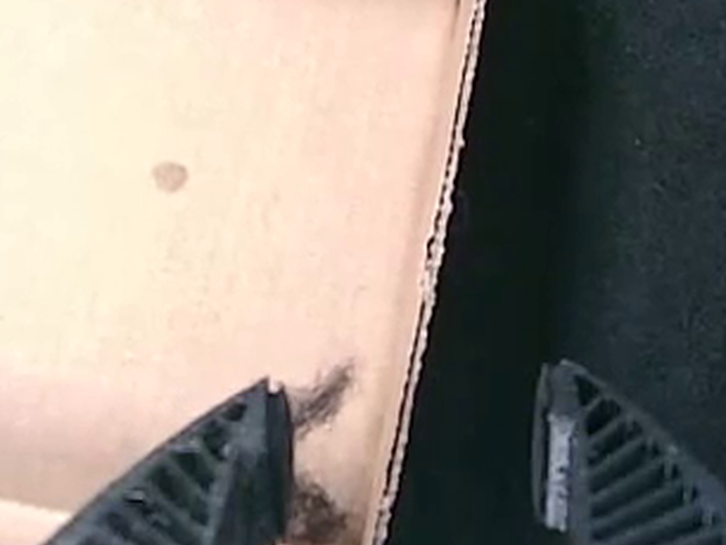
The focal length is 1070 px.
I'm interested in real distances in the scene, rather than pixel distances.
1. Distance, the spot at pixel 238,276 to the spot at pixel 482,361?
I'd say 4.9 cm.
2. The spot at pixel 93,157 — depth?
It's 21.4 cm away.
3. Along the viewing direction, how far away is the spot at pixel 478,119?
Estimated at 21.5 cm.
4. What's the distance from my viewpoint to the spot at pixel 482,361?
It's roughly 19.8 cm from the lens.
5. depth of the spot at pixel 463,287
Around 20.3 cm.
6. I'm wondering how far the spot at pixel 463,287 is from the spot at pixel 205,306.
Looks like 4.9 cm.
